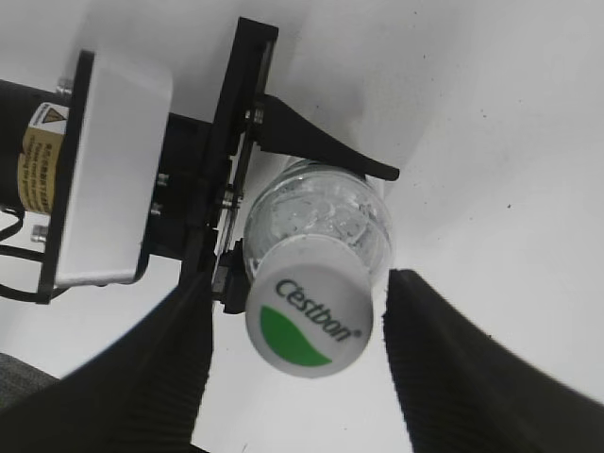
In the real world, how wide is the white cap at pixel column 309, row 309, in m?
I'd put it at 0.033 m.

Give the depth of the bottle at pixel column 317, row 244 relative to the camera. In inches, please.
Depth: 5.0 in.

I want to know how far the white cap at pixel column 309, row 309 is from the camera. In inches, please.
I'd estimate 4.7 in.

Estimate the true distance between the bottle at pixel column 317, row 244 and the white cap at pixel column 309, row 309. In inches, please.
0.7 in or so.

